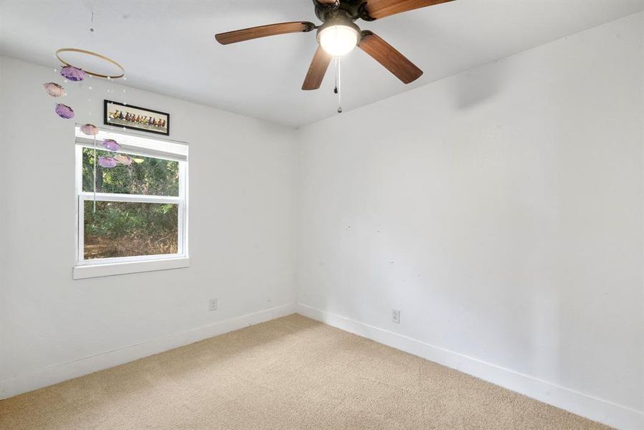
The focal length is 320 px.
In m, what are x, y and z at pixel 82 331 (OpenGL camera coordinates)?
(-1.88, -0.91, -2.49)

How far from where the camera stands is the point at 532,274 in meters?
2.19

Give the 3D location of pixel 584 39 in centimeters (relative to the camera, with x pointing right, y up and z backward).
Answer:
(165, 110, -199)

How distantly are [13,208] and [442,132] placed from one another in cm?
327

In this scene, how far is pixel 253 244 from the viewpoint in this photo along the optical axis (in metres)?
3.62

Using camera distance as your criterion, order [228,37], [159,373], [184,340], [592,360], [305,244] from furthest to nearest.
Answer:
[305,244]
[184,340]
[159,373]
[592,360]
[228,37]

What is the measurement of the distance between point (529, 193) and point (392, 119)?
1354mm

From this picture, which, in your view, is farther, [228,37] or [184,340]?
[184,340]

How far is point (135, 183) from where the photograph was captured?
287 cm

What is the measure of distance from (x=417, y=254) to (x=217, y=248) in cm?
201

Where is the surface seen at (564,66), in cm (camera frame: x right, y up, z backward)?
(158, 97, -206)

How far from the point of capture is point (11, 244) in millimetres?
2207

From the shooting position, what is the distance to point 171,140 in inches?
117

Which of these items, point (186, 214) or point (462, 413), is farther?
point (186, 214)

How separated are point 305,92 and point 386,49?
1.32 m

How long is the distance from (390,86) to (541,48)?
1082mm

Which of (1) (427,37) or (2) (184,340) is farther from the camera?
(2) (184,340)

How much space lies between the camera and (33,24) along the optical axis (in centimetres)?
186

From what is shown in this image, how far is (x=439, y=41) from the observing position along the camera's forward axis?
2.08 m

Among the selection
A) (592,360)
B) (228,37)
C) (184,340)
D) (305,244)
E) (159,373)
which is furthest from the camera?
(305,244)

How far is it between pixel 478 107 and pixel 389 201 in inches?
42.9

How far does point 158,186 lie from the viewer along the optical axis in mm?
3018

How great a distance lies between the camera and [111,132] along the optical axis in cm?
264
